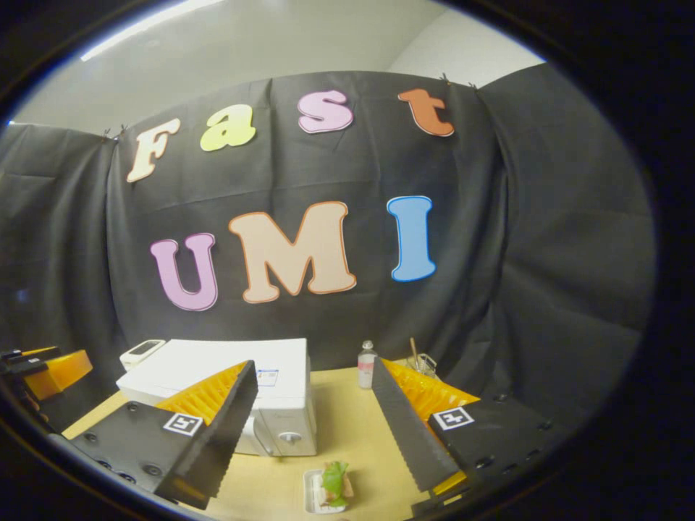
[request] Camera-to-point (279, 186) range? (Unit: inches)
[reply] 25.8
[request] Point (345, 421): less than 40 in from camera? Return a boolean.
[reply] true
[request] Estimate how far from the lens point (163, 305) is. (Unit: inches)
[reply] 25.5
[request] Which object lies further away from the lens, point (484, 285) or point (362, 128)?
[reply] point (484, 285)
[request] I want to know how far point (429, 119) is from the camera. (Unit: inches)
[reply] 26.9
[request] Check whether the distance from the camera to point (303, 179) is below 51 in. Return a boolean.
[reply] true
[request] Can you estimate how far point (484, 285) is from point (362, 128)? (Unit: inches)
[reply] 30.4
